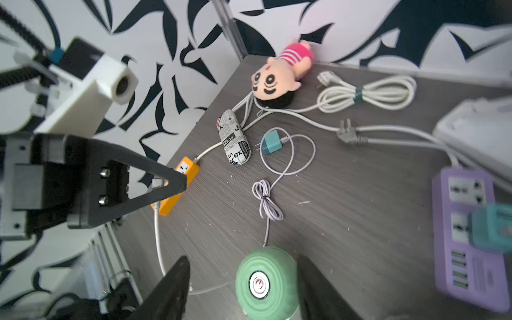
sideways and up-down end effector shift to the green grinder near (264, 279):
Right by 2.2 cm, down by 13.8 cm.
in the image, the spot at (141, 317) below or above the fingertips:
Below.
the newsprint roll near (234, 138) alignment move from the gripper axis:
Left by 3.5 cm, down by 6.4 cm.
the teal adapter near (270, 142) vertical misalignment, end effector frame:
Down by 6.1 cm.
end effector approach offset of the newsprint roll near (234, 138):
36.2 cm.
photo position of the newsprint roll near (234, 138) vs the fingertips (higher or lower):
Higher.
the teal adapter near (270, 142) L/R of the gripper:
Right.
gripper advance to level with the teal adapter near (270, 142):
32.8 cm.
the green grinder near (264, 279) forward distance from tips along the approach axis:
7.8 cm.
